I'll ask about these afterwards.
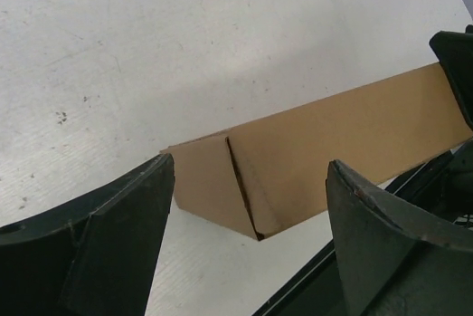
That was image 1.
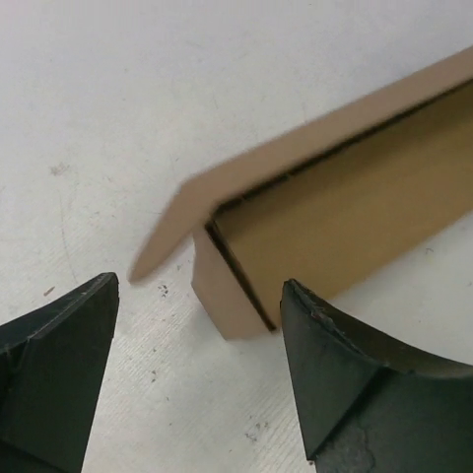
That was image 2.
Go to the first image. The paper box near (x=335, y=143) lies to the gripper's right.
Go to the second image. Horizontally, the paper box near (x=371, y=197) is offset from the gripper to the right.
